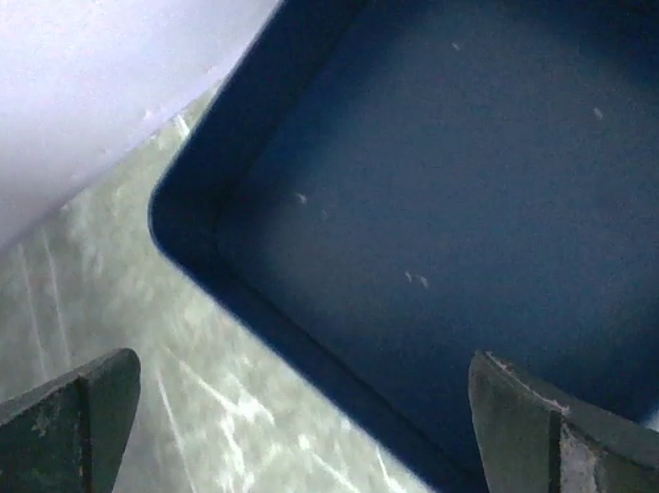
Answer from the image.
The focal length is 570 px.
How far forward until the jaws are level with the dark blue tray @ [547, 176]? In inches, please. It's 4.1 in.
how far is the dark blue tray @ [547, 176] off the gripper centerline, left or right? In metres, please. Should be 0.096 m to the right.
